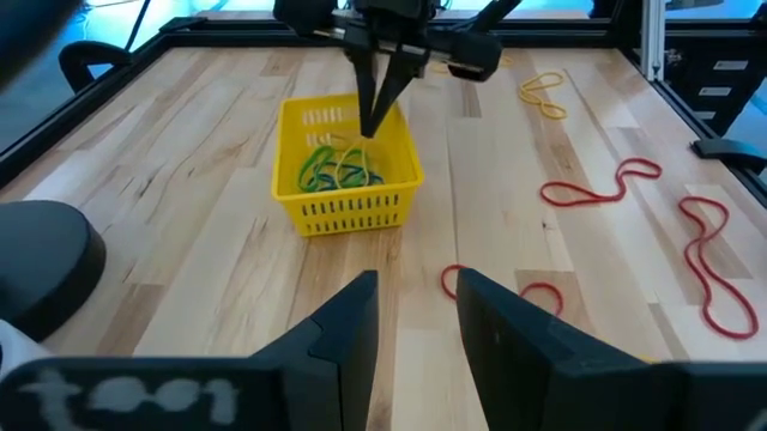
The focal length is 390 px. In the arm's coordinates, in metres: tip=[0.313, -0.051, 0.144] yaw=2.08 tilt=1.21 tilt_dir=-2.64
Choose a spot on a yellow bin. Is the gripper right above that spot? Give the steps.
Yellow bin: at (348, 210)
Spot straight below the gripper: below the image
Offset right in the image ~ -0.039 m
Offset up in the image ~ 0.164 m
Image right, in the arm's axes = (cos(yaw), sin(yaw)) = (cos(2.08), sin(2.08)) = (-0.487, 0.873)
Image up, in the arm's axes = (-sin(yaw), cos(yaw)) = (-0.873, -0.487)
Move = offset right * image right + offset up * image up = -0.039 * (-0.487, 0.873) + 0.164 * (-0.873, -0.487) = (-0.124, -0.114) m
Target = tip + move = (0.313, -0.051) + (-0.124, -0.114) = (0.189, -0.165) m
Length of the move = sqrt((-0.124)**2 + (-0.114)**2) = 0.168 m
Lined up (within 0.02 m)? 0.168 >= 0.02, so no
